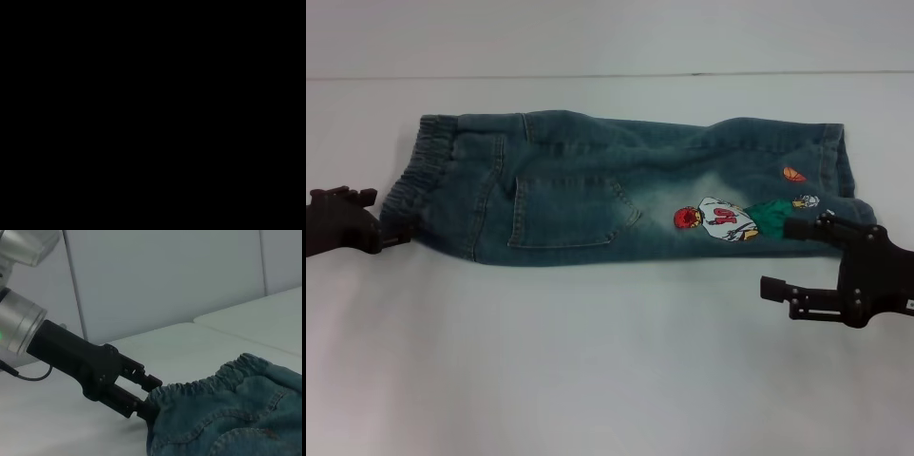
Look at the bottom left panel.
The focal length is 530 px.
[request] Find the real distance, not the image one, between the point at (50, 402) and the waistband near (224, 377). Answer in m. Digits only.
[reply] 0.242
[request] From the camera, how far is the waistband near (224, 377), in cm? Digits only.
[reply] 57.9
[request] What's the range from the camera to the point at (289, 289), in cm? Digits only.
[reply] 106.8
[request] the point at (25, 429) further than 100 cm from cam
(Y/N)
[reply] N
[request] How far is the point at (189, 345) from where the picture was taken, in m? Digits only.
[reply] 0.828
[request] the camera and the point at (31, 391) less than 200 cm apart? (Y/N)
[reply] Y
